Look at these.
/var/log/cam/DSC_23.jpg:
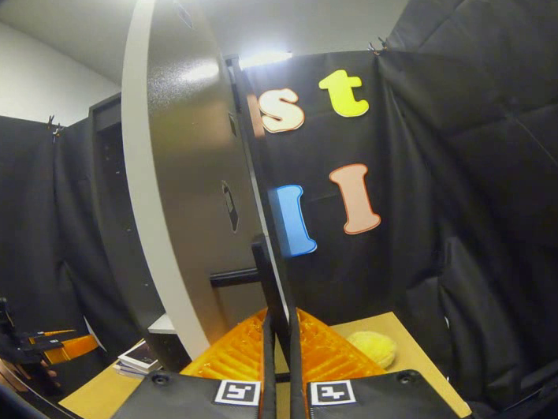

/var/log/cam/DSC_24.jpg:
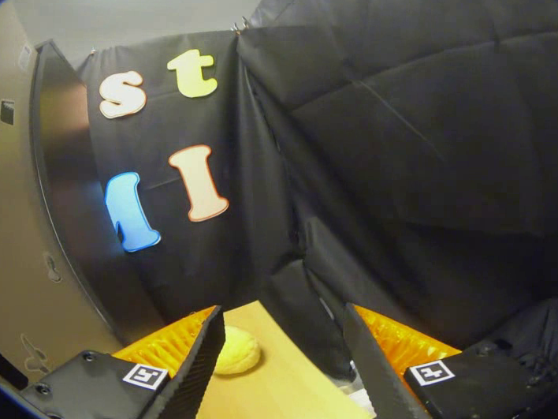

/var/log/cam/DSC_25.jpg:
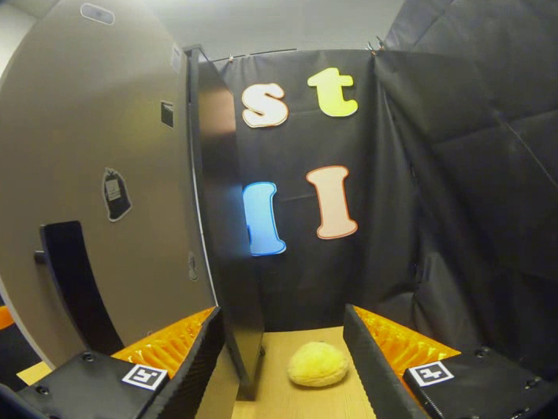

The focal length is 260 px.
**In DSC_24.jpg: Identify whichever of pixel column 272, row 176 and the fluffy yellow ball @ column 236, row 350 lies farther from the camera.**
pixel column 272, row 176

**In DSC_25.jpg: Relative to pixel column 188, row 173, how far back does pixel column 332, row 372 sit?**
around 127 mm

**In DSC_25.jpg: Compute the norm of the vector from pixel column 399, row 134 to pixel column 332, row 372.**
around 1033 mm

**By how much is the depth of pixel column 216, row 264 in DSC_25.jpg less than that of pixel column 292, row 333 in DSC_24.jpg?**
640 mm

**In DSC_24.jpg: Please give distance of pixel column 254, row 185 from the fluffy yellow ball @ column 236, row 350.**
around 732 mm

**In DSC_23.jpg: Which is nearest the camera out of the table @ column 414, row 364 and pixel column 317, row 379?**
pixel column 317, row 379

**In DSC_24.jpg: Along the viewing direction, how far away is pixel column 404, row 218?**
around 535 mm

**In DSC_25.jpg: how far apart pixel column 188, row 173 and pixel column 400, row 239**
around 897 mm

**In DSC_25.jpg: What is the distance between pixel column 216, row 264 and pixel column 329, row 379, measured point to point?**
around 453 mm

